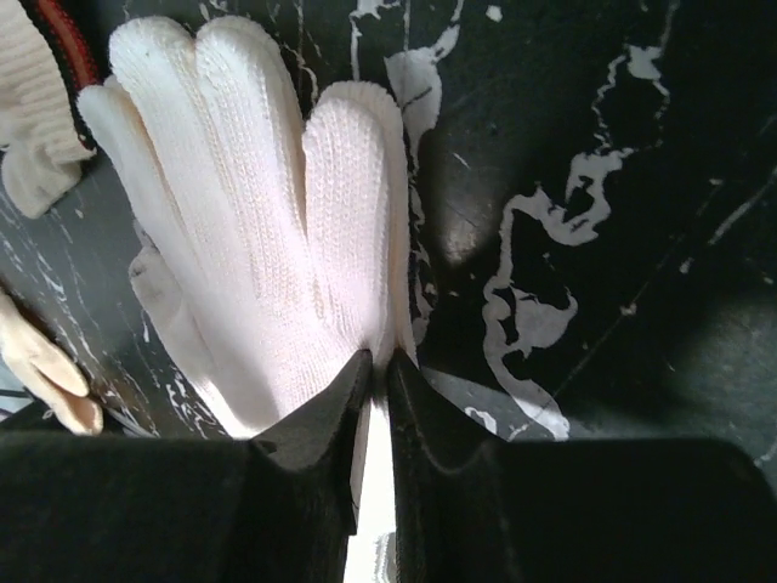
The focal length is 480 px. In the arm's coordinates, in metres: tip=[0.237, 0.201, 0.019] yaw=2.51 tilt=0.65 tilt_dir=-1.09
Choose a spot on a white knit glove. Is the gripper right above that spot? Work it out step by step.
White knit glove: at (44, 369)
Spot straight below the gripper: (394, 347)
Offset right in the image ~ -0.346 m
Offset up in the image ~ -0.179 m
Image right, in the arm's axes = (cos(yaw), sin(yaw)) = (cos(2.51), sin(2.51)) = (-0.807, 0.590)
Image up, in the arm's axes = (-sin(yaw), cos(yaw)) = (-0.590, -0.807)
Move = offset right * image right + offset up * image up = -0.346 * (-0.807, 0.590) + (-0.179) * (-0.590, -0.807) = (0.385, -0.060) m
Target = tip + move = (0.237, 0.201) + (0.385, -0.060) = (0.622, 0.141) m
Distance to move = sqrt(0.385**2 + (-0.060)**2) = 0.390 m
Lined up (within 0.02 m)? 0.390 >= 0.02, so no
